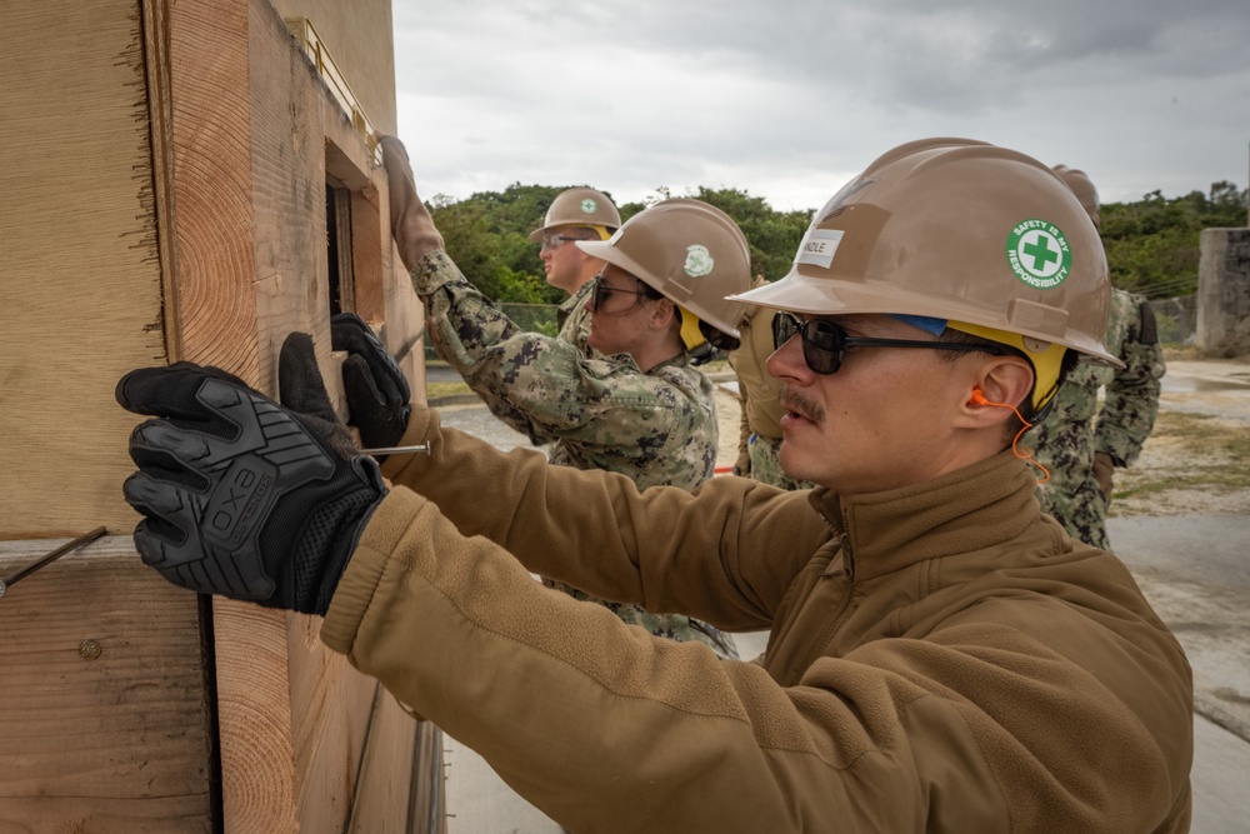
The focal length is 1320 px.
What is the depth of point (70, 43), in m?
0.917
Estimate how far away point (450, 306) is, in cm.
176.2
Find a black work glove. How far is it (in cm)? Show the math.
Location: (246, 484)
Opposite edges: (131, 371), (341, 574)
Size in the image = √((341 − 131)² + (574 − 371)²) = 292 px
Actual size ≈ 20.2 cm
Distance = focal length × actual size / size in the image = 1320 × 20.2 / 292 = 91.3 cm
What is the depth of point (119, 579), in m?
0.975
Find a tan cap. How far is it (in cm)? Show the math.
Location: (956, 248)
Opposite edges: (806, 233), (1106, 266)
Size in the image = √((1106 − 806)² + (266 − 233)²) = 302 px
Actual size ≈ 27.6 cm
Distance = focal length × actual size / size in the image = 1320 × 27.6 / 302 = 120.6 cm
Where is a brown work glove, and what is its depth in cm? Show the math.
Location: (406, 206)
Opposite edges: (389, 136), (420, 259)
Size in the image = √((420 − 389)² + (259 − 136)²) = 127 px
Actual size ≈ 16.9 cm
Distance = focal length × actual size / size in the image = 1320 × 16.9 / 127 = 175.7 cm
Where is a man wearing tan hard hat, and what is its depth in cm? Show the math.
Location: (618, 331)
Opposite edges: (389, 136), (734, 654)
Size in the image = √((734 − 389)² + (654 − 136)²) = 622 px
Actual size ≈ 90.3 cm
Distance = focal length × actual size / size in the image = 1320 × 90.3 / 622 = 191.6 cm
